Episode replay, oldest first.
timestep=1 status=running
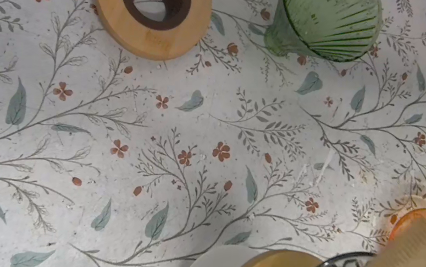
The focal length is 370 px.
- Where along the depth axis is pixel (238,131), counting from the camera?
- 35.1 centimeters
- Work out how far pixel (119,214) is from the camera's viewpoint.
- 29.3 centimeters
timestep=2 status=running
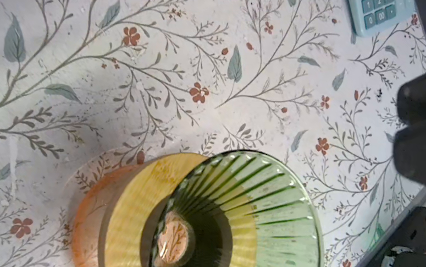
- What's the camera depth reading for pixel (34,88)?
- 26.0 centimeters
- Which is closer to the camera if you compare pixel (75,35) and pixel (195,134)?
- Pixel (75,35)
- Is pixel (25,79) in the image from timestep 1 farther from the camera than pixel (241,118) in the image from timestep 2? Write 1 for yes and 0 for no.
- 0
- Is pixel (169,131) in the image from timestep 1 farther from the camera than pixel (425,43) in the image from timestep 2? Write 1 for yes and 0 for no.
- 0
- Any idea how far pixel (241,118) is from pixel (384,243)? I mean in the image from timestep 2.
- 25.1 centimeters
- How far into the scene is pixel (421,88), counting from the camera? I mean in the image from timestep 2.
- 14.9 centimeters
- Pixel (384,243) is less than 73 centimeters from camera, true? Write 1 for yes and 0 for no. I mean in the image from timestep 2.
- 1
